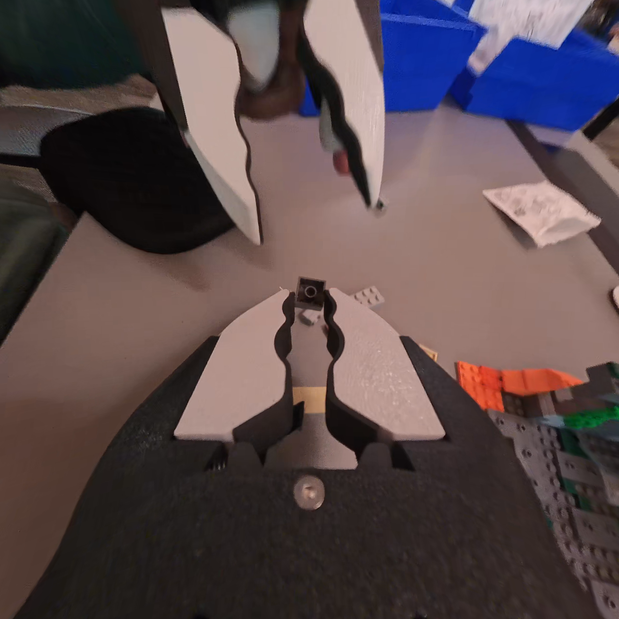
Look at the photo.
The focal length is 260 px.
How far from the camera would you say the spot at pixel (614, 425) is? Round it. About 16 centimetres
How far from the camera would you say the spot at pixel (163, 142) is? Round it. About 24 centimetres
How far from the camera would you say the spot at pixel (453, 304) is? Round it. About 24 centimetres
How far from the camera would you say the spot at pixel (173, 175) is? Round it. About 22 centimetres
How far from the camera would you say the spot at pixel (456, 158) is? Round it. About 38 centimetres
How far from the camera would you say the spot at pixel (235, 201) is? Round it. About 13 centimetres
